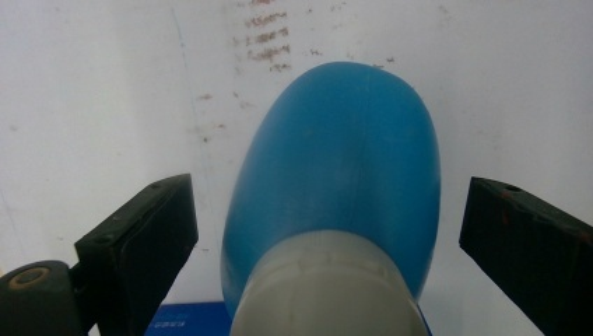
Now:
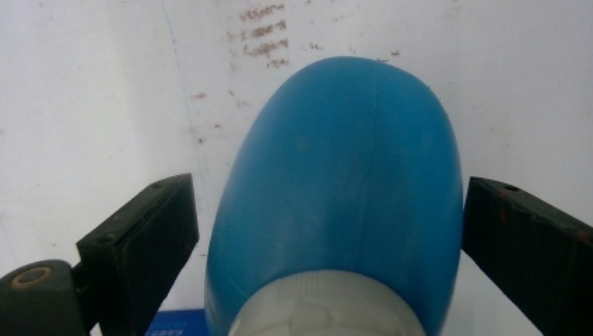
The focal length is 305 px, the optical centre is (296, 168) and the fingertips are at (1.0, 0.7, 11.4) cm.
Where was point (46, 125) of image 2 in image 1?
[57, 123]
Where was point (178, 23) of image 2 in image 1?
[186, 28]
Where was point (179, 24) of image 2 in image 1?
[188, 29]
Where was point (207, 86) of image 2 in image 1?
[213, 88]
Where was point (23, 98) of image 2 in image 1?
[36, 97]
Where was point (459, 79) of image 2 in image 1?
[450, 84]
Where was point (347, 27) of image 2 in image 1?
[345, 35]
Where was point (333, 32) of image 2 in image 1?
[332, 39]
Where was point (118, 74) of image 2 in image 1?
[127, 76]
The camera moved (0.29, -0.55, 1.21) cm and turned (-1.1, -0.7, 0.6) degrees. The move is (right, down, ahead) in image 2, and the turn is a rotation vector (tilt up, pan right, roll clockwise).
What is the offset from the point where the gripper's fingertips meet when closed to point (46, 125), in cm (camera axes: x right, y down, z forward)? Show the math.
Match in image 1: (57, 123)
Lens distortion: small
Without the rotation = (57, 123) rotated by (1.1, 0.7, -0.6) degrees = (62, 120)
Disparity in x = 62 - 46 = 16 px
Pixels from centre = 62 - 296 = -234 px
Depth = (focal length · move right - pixels from centre · move ahead) / disparity = (305 · 0.29 - (-234) · 1.21) / 16 = (88.45 - (-283.14)) / 16 = 371.59 / 16 = 23.2 cm
Right of the camera ≈ -19.3 cm
Down from the camera ≈ -3.3 cm
From the fingertips = (right, down, depth) - fingertips = (-19.3, -3.3, 23.2) - (1.0, 0.7, 11.4) = (-20.3, -4.0, 11.8) cm
Between the fingers? no
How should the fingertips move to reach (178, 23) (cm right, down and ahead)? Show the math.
Match in image 1: (186, 28)
Lens distortion: small
Without the rotation = (186, 28) rotated by (1.1, 0.7, -0.6) degrees = (188, 23)
Disparity in x = 188 - 178 = 10 px
Pixels from centre = 188 - 296 = -108 px
Depth = (focal length · move right - pixels from centre · move ahead) / disparity = (305 · 0.29 - (-108) · 1.21) / 10 = (88.45 - (-130.68)) / 10 = 219.13 / 10 = 21.9 cm
Right of the camera ≈ -8.6 cm
Down from the camera ≈ -10.5 cm
From the fingertips = (right, down, depth) - fingertips = (-8.6, -10.5, 21.9) - (1.0, 0.7, 11.4) = (-9.6, -11.2, 10.5) cm
Between the fingers? no
